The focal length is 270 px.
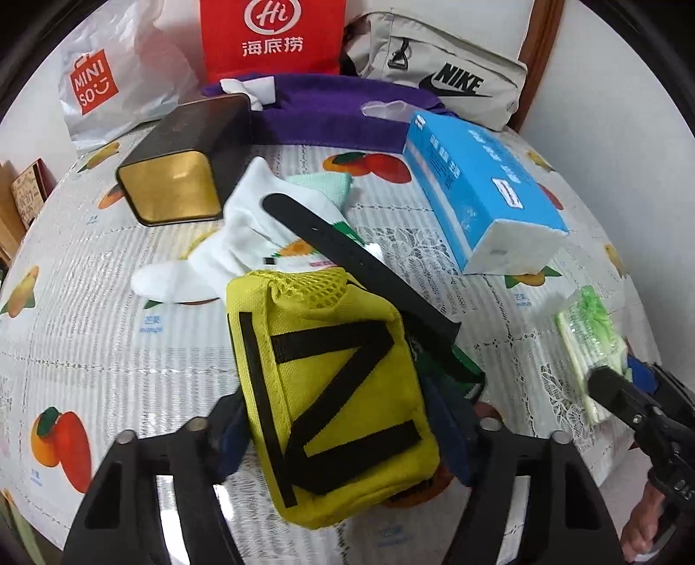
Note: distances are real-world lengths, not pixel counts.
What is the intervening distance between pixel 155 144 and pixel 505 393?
27.9 cm

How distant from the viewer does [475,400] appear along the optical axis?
126 millimetres

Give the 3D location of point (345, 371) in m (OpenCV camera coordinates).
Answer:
(0.001, 0.027, 0.100)

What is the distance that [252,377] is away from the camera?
8.9 cm

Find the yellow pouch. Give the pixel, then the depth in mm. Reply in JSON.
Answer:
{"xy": [330, 391], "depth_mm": 96}

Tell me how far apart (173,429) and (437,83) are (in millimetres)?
532

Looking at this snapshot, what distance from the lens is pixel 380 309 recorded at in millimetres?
108

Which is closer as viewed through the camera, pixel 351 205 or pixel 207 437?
pixel 207 437

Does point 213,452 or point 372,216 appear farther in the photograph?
point 372,216

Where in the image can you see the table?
(87, 348)

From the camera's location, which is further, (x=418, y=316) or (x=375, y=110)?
(x=375, y=110)

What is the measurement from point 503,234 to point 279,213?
0.433ft

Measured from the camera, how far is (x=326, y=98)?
0.318 m

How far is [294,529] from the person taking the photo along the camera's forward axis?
0.088 meters

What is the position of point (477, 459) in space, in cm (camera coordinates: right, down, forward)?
(4.0, 4.7, 6.3)

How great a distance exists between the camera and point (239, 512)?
88mm

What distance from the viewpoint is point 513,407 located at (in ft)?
0.417

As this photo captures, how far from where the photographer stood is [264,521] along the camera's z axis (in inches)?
3.46

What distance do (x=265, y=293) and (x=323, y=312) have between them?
0.88 inches
